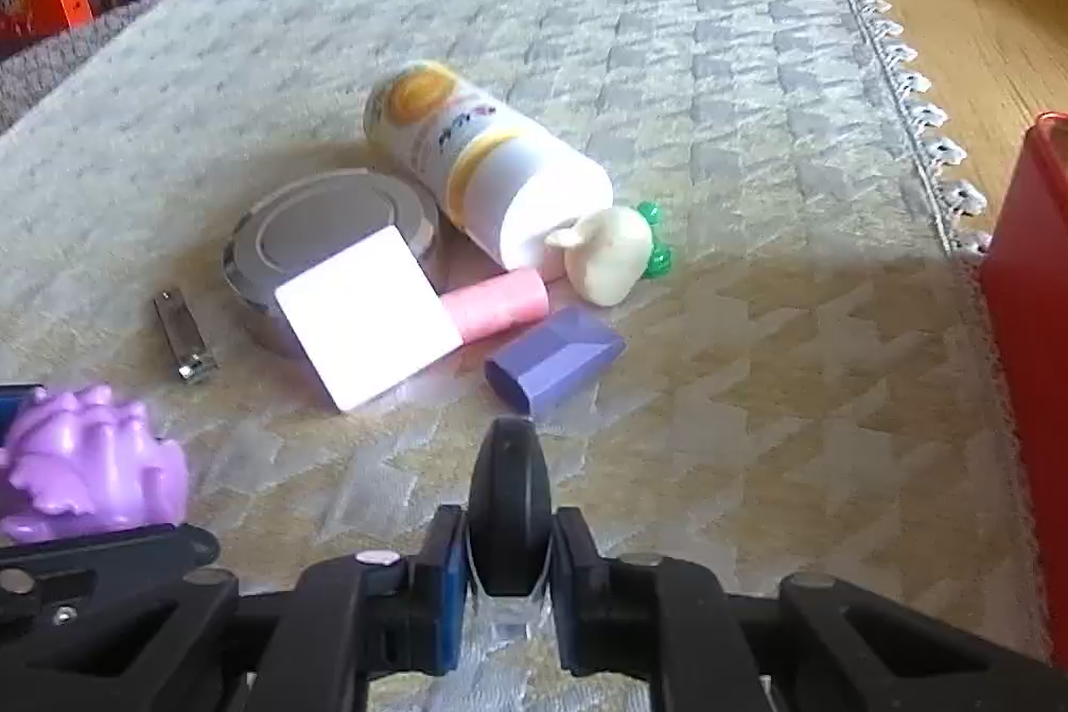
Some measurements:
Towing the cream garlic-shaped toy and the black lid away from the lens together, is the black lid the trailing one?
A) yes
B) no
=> A) yes
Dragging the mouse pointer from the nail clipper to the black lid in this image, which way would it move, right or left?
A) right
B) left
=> A) right
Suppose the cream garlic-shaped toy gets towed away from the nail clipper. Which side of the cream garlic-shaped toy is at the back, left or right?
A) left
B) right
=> A) left
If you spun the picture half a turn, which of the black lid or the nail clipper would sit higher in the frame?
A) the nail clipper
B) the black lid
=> B) the black lid
